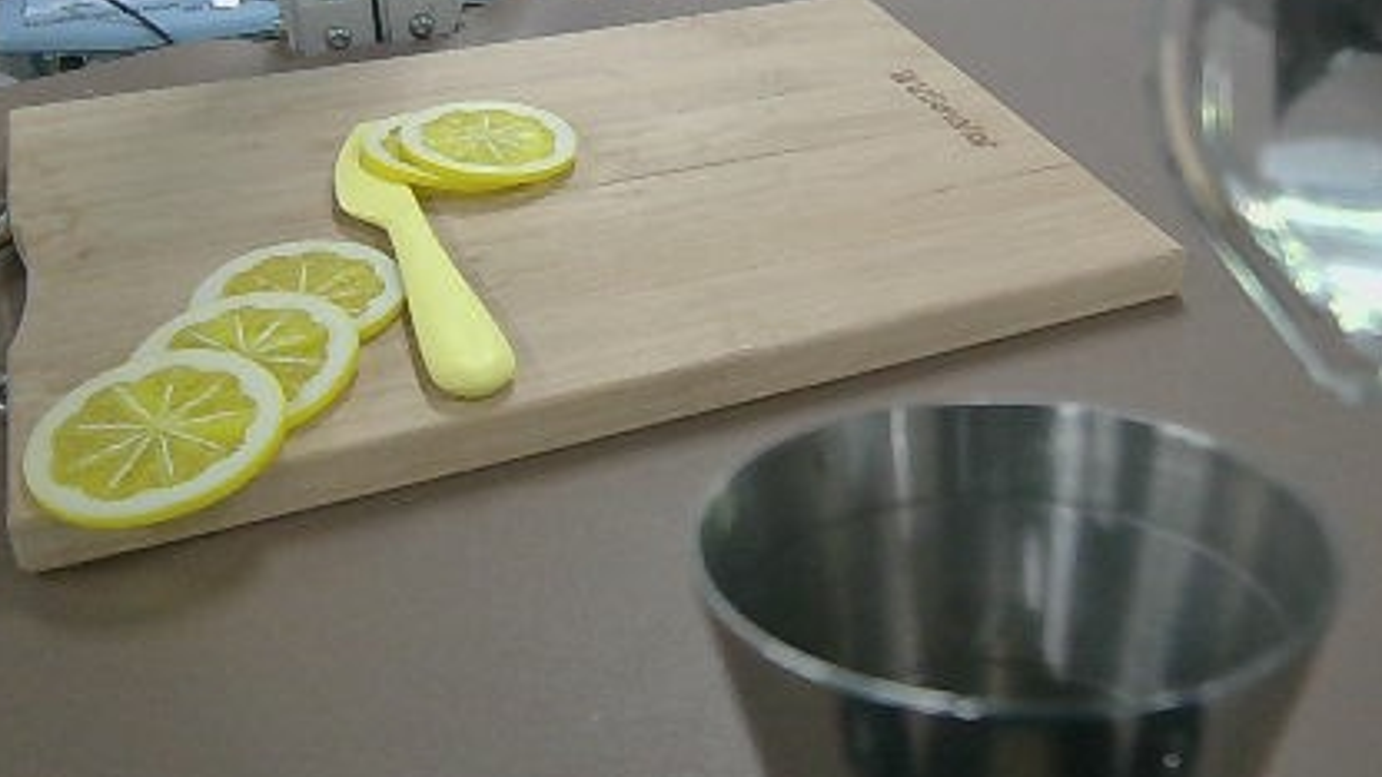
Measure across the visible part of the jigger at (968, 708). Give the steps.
Actual size: about 3.7 cm
Endpoints: (742, 708), (1287, 708)
Apparent size = 1287 - 742 = 545 px
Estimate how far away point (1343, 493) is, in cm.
40.4
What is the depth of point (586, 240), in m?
0.471
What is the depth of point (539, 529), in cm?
38.1
